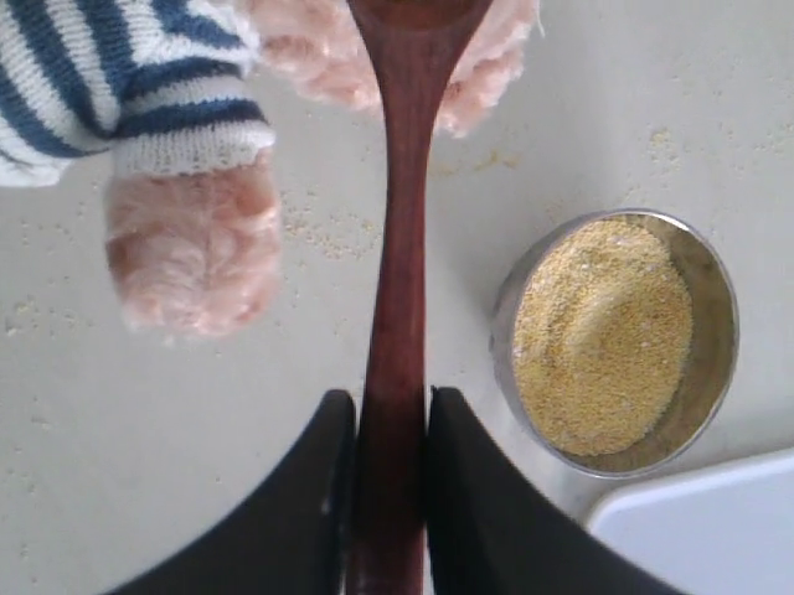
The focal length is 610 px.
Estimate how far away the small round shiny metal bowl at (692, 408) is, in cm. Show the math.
Real size ≈ 13.9 cm
Edge pixels: (530, 249), (707, 425)
Size in pixels = sqrt((707 - 530)^2 + (425 - 249)^2) = 250 px
Depth = focal length * real size / size in pixels = 610 * 13.9 / 250 = 33.9 cm
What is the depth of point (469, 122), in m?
0.22
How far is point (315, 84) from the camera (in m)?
0.19
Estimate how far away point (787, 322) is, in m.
0.44
